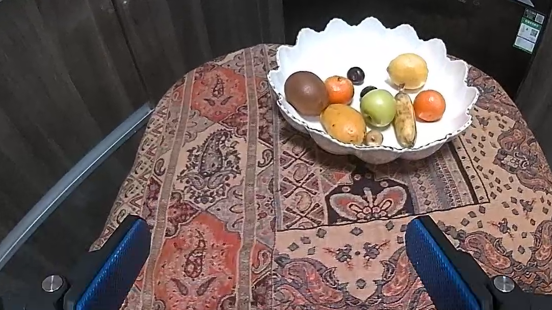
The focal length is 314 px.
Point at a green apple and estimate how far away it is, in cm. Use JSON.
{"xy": [376, 109], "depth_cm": 37.8}
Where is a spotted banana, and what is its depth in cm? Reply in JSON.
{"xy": [404, 118], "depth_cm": 37.7}
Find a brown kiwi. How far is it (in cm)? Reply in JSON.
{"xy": [305, 93], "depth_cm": 38.7}
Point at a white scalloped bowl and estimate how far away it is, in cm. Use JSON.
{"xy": [454, 78], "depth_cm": 39.9}
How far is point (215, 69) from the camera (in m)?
0.542
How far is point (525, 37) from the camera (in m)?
0.437
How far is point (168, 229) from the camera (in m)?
0.326
